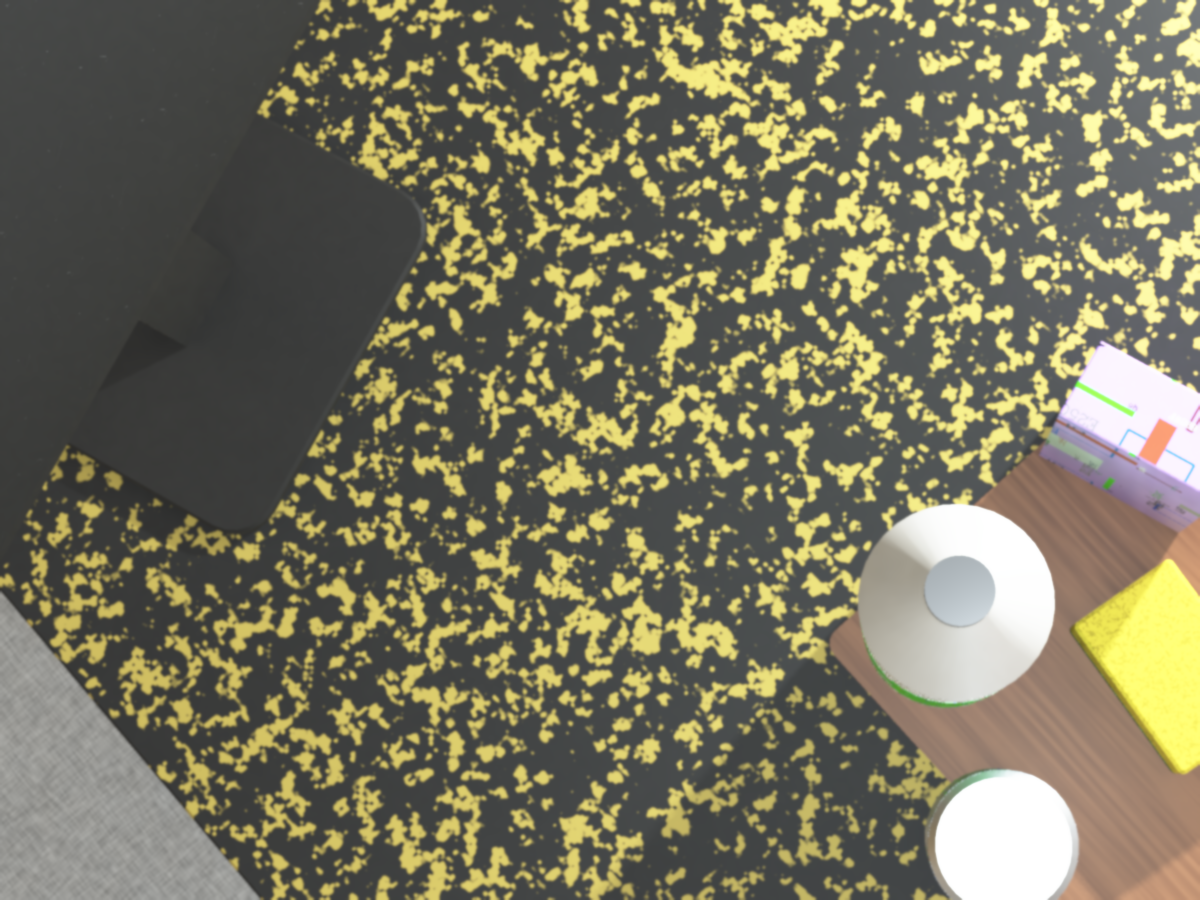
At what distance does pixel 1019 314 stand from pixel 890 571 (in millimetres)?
312

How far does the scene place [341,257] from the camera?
1394 millimetres

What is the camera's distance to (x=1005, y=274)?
1.359 m

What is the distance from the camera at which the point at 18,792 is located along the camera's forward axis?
7.285 ft

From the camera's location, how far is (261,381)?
1.391m

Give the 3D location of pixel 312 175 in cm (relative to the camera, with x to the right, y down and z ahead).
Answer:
(-16.4, -15.7, 140.2)

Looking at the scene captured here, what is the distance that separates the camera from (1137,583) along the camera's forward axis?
50.79 inches

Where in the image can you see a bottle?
[954,605]

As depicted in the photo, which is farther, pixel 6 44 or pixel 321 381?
pixel 321 381

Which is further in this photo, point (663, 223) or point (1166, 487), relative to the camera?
point (663, 223)

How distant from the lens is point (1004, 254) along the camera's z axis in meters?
1.360

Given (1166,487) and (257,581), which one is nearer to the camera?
(1166,487)

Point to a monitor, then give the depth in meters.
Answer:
(126, 251), 1.219 meters

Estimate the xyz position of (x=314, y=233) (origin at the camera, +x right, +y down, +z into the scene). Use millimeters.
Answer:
(-163, -123, 1398)

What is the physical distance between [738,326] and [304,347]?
0.807 feet

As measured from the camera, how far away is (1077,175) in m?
1.361

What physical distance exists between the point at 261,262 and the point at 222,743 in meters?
0.273

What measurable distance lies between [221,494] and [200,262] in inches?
5.25

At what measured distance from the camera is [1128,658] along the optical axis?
1.285 m
